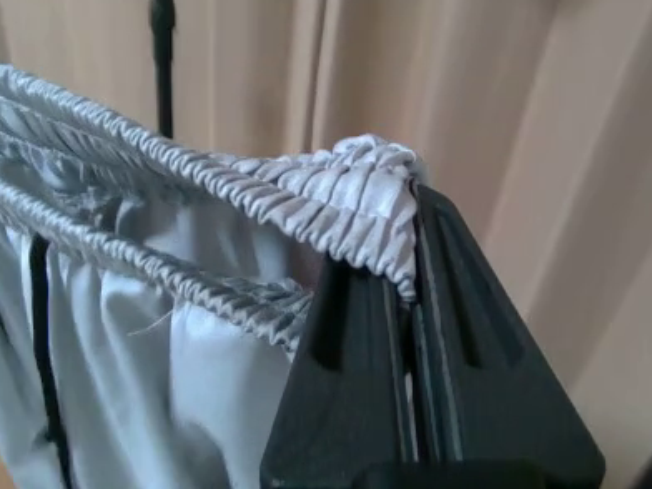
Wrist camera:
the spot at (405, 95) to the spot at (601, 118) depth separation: 10.3 cm
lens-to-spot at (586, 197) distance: 63.4 cm
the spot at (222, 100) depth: 82.1 cm
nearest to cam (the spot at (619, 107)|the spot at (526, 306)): the spot at (619, 107)
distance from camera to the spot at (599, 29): 53.0 cm
